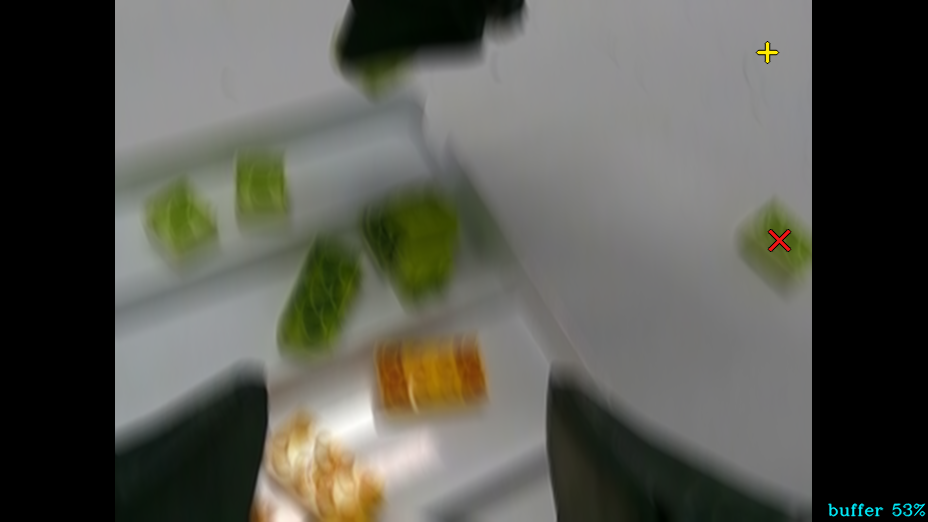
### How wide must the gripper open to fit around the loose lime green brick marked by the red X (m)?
about 0.052 m

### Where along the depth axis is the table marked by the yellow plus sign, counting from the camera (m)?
about 0.634 m

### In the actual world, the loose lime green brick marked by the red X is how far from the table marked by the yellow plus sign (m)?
about 0.228 m

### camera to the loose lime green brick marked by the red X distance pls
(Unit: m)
about 0.507 m

